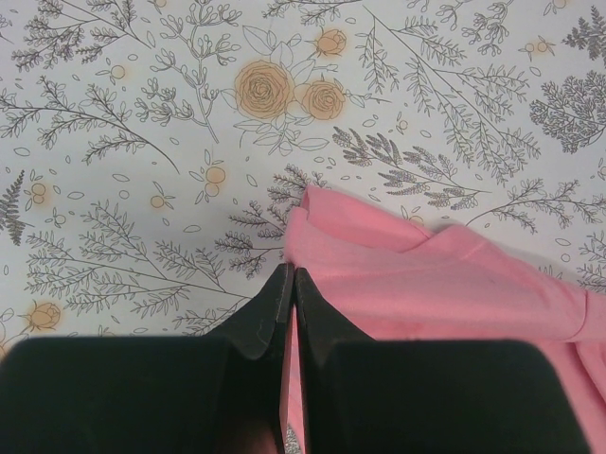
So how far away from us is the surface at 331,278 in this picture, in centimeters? Depth: 22 cm.
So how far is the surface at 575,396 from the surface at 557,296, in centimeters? They're about 8 cm apart.
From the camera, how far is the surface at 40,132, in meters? Close to 0.24 m.
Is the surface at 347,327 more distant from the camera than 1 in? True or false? true
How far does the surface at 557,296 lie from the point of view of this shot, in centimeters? Close to 24 cm.
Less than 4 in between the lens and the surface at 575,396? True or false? false
